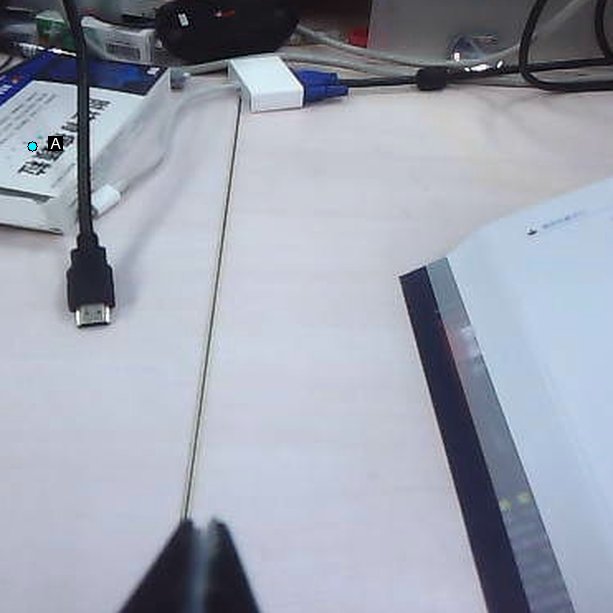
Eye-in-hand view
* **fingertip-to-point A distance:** 34.5 cm
